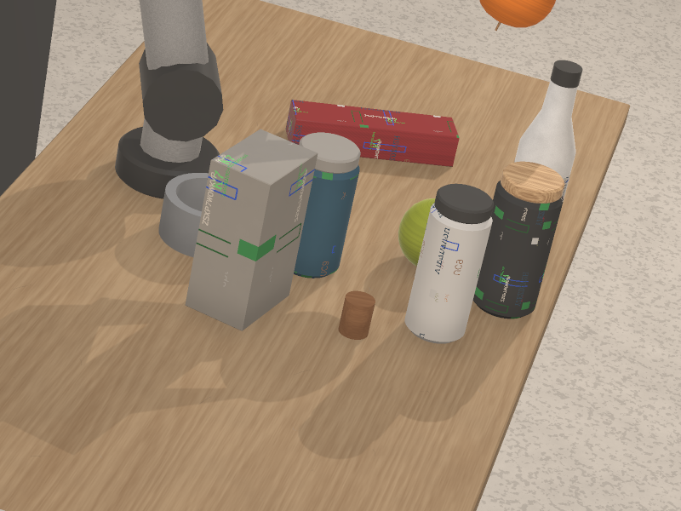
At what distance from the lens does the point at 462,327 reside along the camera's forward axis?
229.8 centimetres

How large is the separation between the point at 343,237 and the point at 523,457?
102.6 cm

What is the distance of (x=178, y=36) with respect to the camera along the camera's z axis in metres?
2.38

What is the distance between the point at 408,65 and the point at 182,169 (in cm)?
51.1

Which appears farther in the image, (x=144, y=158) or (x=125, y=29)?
(x=125, y=29)

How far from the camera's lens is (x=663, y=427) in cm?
344.3

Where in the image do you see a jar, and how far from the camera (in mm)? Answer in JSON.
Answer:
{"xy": [328, 203], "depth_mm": 2317}

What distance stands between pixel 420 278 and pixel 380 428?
0.630 feet

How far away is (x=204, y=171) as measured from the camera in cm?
245.4

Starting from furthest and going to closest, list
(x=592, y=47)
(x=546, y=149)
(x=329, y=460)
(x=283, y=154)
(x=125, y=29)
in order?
1. (x=592, y=47)
2. (x=125, y=29)
3. (x=546, y=149)
4. (x=283, y=154)
5. (x=329, y=460)

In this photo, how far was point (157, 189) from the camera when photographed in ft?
8.02

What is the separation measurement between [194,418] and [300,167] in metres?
0.28

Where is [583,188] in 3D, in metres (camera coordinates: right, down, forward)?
(0.279, -0.077, 2.659)

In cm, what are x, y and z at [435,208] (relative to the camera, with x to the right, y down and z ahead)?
(9.2, -4.6, 225.0)

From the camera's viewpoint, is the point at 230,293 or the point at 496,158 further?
the point at 496,158

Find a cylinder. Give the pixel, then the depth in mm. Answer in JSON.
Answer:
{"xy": [357, 315], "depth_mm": 2263}

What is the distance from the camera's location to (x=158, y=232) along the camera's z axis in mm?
2390

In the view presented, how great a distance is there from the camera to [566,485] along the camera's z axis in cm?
326.2

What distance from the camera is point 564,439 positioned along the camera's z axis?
11.038 ft
